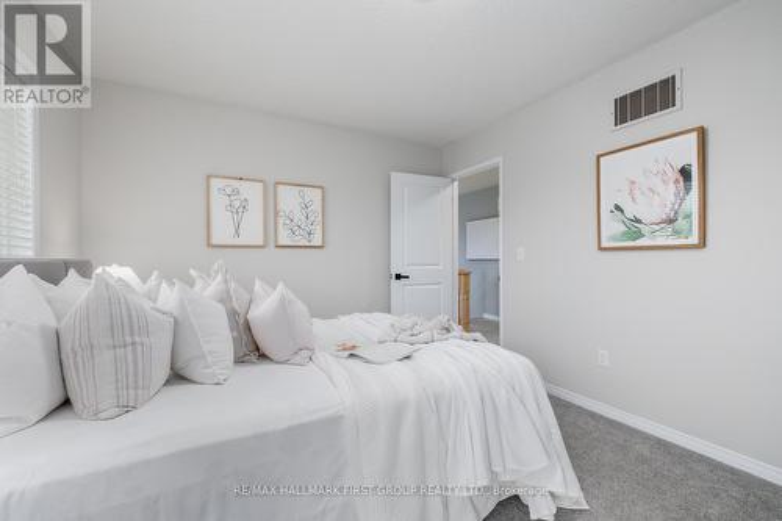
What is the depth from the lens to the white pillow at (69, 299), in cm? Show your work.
Edges: (90, 279), (56, 319)
Actual span across the view ≈ 19.9 cm
Span in pixels = √((90 − 56)² + (319 − 279)²) = 52 px
Focal length ≈ 340 px
Distance = focal length × actual span / span in pixels = 340 × 19.9 / 52 = 130.1 cm
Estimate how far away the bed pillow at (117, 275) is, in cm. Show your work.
Edges: (96, 268), (144, 291)
Actual span across the view ≈ 35.9 cm
Span in pixels = √((144 − 96)² + (291 − 268)²) = 53 px
Distance = focal length × actual span / span in pixels = 340 × 35.9 / 53 = 230.3 cm
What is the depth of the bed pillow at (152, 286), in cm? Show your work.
Edges: (157, 270), (147, 299)
Actual span across the view ≈ 15.9 cm
Span in pixels = √((157 − 147)² + (299 − 270)²) = 31 px
Distance = focal length × actual span / span in pixels = 340 × 15.9 / 31 = 174.4 cm
